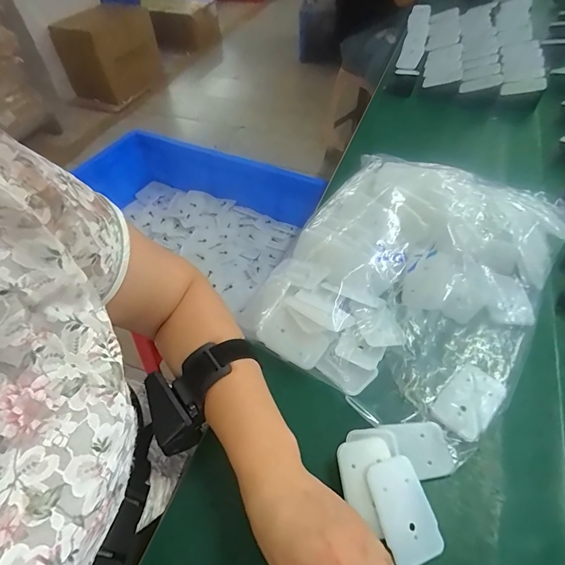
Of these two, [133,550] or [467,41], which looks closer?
[133,550]

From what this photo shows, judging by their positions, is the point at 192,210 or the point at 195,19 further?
the point at 195,19

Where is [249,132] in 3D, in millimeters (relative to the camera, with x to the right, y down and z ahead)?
(-169, -776, 1931)

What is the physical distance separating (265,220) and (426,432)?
61.9 cm

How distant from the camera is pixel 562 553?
0.268m

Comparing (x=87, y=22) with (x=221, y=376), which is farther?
(x=87, y=22)

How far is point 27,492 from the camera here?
17.9 centimetres

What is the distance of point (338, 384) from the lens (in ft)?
1.181

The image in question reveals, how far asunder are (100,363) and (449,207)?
0.365 m

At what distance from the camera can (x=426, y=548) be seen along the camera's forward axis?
270 mm

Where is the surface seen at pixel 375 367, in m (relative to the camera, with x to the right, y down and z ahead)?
(0.092, 0.084, 0.369)

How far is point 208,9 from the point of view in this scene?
219.0 centimetres

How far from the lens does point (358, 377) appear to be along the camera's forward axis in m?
0.360

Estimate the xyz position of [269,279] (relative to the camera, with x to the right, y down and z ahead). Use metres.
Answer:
(-0.015, -0.003, 0.424)

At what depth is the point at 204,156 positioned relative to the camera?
0.846 metres

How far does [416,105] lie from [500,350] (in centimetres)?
54.8

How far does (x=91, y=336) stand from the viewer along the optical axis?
211mm

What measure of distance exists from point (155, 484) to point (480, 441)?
0.920 ft

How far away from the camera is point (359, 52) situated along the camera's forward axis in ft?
4.099

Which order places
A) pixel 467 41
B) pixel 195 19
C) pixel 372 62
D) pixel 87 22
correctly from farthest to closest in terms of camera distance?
pixel 195 19, pixel 87 22, pixel 372 62, pixel 467 41

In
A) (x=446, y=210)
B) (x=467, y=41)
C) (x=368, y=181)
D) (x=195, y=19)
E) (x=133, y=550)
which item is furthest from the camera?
(x=195, y=19)

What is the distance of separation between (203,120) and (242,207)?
1.363m
